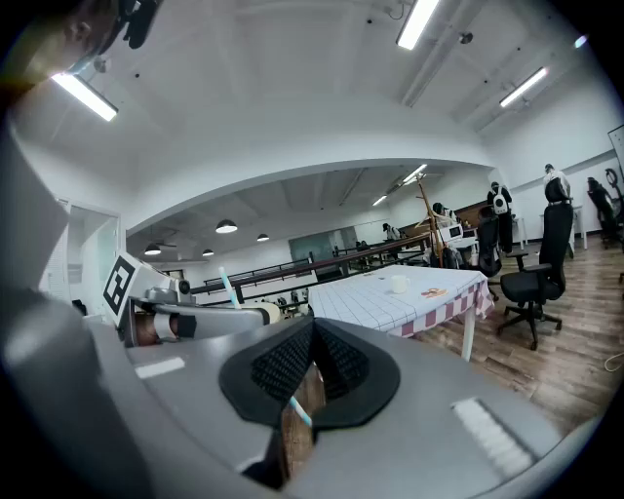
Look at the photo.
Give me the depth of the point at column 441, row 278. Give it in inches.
It's about 29.5 inches away.

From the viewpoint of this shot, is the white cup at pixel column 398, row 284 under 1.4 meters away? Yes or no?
Yes.

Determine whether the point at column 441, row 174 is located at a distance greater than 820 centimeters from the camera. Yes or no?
No.

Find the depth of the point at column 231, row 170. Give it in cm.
157.3 centimeters from the camera.

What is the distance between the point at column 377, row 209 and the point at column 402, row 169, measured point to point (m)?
That's roughly 2.226 meters.

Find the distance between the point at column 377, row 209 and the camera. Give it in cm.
629.4 centimeters.

